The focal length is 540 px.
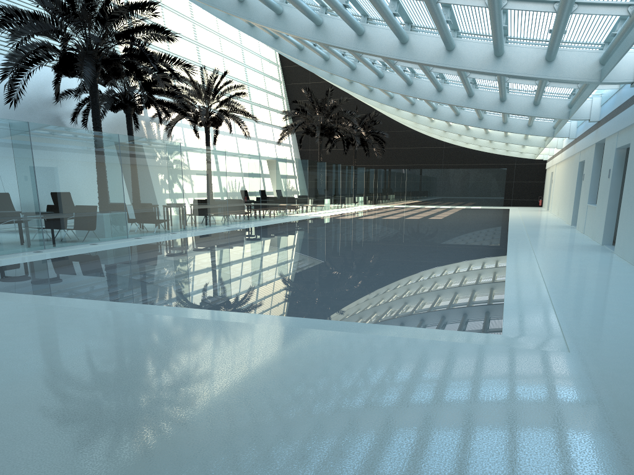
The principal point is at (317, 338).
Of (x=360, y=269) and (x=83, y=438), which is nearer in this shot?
(x=83, y=438)

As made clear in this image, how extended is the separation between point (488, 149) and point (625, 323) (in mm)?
36766

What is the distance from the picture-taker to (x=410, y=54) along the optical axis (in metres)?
11.1

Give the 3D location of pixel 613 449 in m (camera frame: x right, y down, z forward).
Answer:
(1.61, 0.60, 2.93)

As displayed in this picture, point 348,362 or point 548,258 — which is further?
point 548,258

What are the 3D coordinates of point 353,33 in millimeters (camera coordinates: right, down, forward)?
(763, -6424, 11366)

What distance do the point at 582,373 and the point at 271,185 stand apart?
2036cm

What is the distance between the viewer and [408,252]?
478 inches

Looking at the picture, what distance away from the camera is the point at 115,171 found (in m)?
13.8

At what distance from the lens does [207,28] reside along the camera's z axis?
32.1 m

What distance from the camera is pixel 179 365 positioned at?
4.26 metres

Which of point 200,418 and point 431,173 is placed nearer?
point 200,418

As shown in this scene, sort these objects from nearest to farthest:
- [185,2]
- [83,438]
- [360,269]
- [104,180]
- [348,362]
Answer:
[83,438]
[348,362]
[360,269]
[104,180]
[185,2]

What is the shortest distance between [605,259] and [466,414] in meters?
8.94

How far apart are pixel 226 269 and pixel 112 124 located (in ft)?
57.1

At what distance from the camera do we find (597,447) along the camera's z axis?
294 cm

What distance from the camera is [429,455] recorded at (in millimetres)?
2850

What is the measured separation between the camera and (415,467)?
107 inches

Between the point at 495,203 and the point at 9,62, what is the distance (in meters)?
32.8

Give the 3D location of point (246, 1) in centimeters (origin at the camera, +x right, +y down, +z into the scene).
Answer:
(-155, -743, 1191)

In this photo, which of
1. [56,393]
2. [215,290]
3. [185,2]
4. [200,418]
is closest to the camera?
[200,418]

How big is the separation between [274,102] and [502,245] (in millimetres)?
31706

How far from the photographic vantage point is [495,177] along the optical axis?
3825 centimetres
